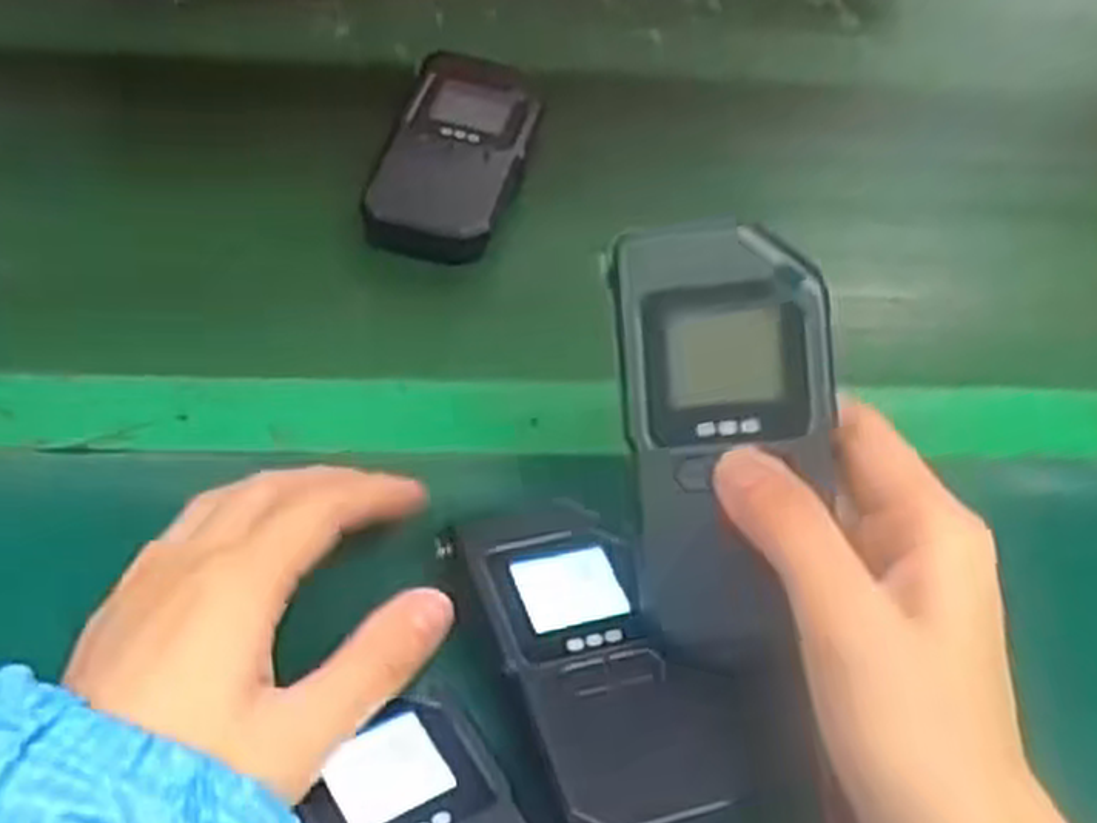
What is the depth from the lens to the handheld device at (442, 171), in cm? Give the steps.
Edges: (498, 62), (410, 256)
Actual size across the line of sight ≈ 9.1 cm
Size in the image = √((498 - 410)² + (256 - 62)²) = 213 px
Focal length ≈ 1220 px
Depth = focal length × actual size / size in the image = 1220 × 9.1 / 213 = 52.1 cm
